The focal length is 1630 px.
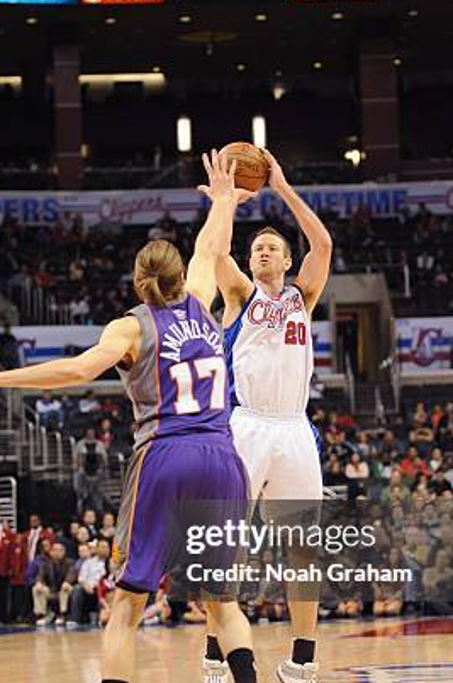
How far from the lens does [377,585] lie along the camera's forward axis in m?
19.0

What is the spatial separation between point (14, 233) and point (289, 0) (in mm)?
8957

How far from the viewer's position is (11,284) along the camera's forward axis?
118ft

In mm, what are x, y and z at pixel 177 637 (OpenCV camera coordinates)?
(-520, 3125, 17115)

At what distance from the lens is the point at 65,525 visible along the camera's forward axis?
25.2 m

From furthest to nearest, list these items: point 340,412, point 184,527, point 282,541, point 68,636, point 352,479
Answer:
point 340,412 > point 352,479 > point 68,636 > point 282,541 > point 184,527

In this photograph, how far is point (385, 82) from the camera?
4349 cm

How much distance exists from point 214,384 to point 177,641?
10265 millimetres

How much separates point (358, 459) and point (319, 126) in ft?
85.1

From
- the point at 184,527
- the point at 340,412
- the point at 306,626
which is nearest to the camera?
the point at 184,527

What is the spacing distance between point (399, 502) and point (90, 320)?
52.7 feet

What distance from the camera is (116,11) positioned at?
133 feet

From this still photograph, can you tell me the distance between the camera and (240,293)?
8.18m

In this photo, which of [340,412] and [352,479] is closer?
[352,479]

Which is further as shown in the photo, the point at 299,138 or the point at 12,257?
the point at 299,138

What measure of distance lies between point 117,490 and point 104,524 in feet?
16.6

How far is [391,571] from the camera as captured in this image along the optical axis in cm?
1858

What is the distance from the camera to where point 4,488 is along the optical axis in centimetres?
2606

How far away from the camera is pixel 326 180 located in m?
40.7

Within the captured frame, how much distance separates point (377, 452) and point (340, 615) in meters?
6.73

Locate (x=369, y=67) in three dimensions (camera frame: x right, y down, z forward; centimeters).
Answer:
(381, -733, 4363)

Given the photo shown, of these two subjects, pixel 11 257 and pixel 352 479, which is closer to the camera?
pixel 352 479

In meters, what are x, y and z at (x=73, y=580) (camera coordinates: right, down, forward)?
(-1.92, 3.00, 20.46)
